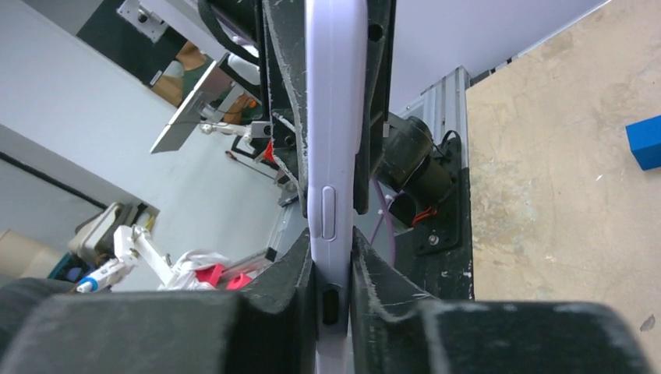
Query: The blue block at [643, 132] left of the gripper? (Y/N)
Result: N.
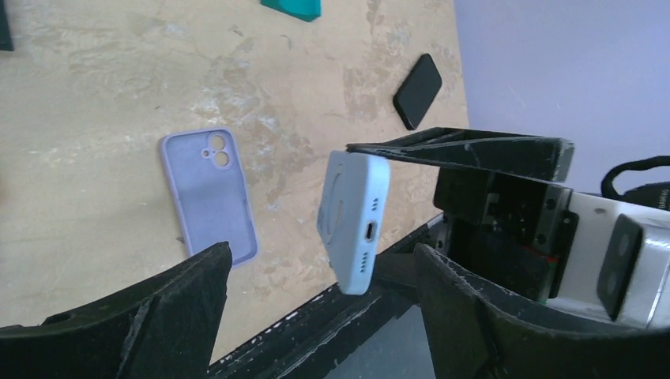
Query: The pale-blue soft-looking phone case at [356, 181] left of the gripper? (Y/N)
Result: N.
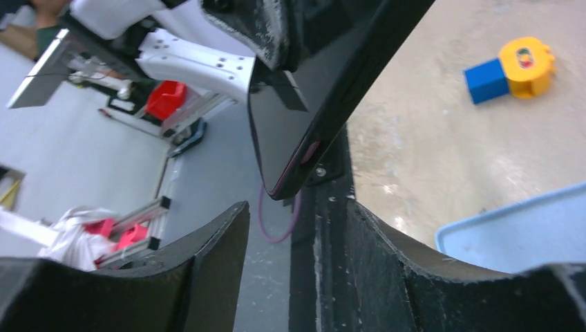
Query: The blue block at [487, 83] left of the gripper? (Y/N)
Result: N.
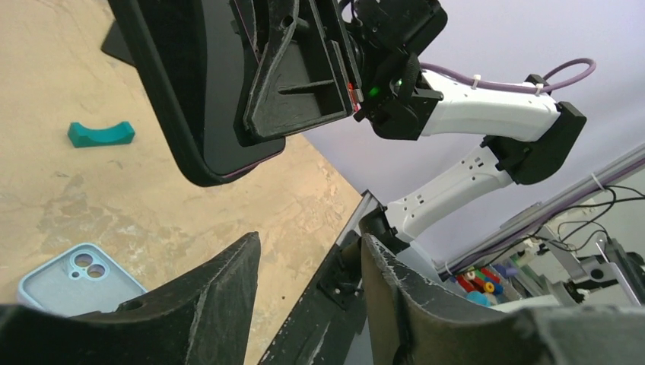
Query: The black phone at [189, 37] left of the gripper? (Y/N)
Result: Y.
